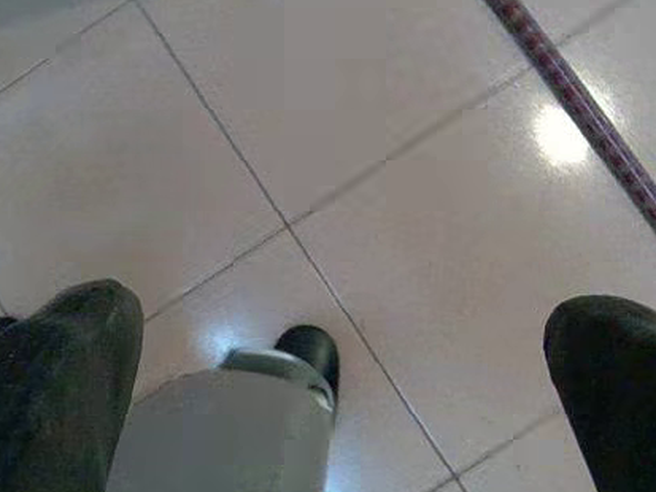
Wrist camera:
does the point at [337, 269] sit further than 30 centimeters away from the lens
yes

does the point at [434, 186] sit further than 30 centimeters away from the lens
yes

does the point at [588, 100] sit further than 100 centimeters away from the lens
no

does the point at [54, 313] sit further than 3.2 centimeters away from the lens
yes

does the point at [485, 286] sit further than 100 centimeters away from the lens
no

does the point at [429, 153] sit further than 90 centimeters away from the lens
no

